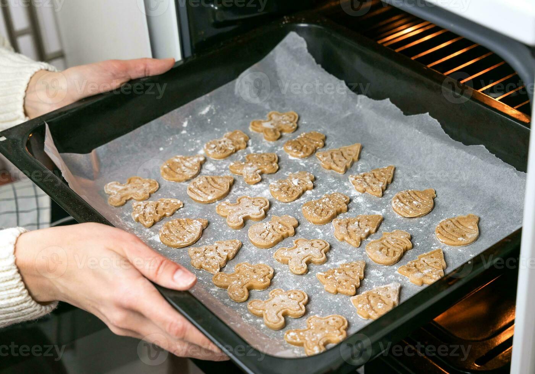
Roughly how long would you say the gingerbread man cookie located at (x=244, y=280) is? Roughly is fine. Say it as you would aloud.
fifty-six millimetres
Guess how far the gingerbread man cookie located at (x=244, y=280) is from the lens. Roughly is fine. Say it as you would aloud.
eight hundred fifty-five millimetres
